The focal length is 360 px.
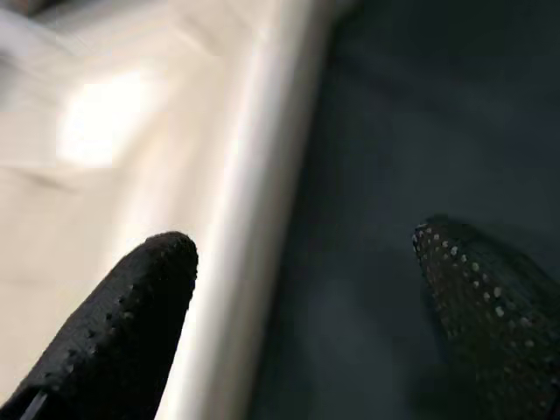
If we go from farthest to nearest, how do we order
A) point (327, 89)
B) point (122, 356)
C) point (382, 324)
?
point (327, 89), point (382, 324), point (122, 356)

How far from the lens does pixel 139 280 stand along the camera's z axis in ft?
0.229

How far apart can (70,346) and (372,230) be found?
12.3cm

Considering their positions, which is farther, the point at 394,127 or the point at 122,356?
the point at 394,127

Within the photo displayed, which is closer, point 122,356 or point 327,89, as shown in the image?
point 122,356

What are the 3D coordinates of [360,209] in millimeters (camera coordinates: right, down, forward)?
(35, 0, 163)

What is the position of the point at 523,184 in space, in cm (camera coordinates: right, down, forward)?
(9.1, -1.0, 13.4)

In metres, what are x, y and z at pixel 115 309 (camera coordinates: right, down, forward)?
(-0.030, 0.018, 0.063)

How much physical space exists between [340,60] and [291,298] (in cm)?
13.3

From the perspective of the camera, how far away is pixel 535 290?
0.204 ft

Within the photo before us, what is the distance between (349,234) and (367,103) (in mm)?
71

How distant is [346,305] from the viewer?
0.487 ft

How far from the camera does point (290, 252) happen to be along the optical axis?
6.69 inches

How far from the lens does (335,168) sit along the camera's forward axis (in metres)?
0.177

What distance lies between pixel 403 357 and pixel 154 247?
99mm

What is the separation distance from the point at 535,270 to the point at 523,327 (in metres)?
0.014

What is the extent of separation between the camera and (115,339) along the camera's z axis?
60mm

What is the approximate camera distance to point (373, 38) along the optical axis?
0.196 metres

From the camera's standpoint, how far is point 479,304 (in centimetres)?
7.0

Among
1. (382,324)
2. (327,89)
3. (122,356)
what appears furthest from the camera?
(327,89)

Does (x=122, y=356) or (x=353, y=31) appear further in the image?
(x=353, y=31)

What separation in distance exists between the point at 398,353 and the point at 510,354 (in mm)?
75

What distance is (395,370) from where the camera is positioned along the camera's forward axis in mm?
130
